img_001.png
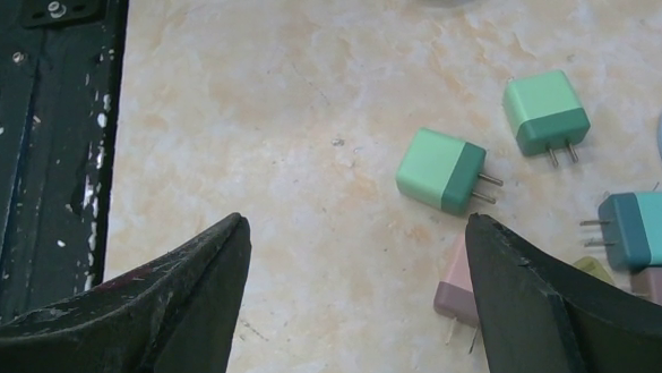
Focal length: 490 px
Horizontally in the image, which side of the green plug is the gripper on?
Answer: left
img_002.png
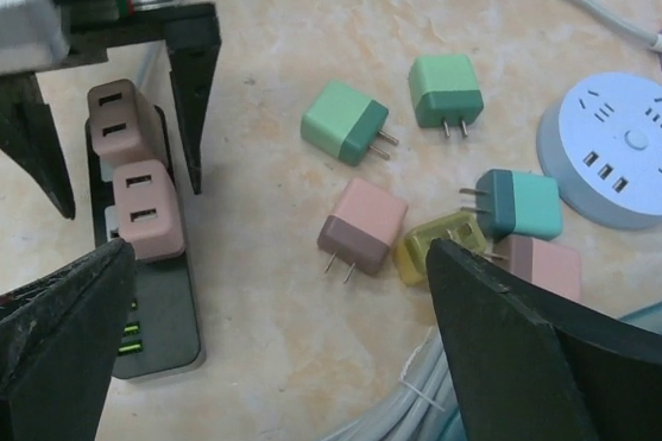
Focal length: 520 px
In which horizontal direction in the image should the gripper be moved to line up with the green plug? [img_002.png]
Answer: right
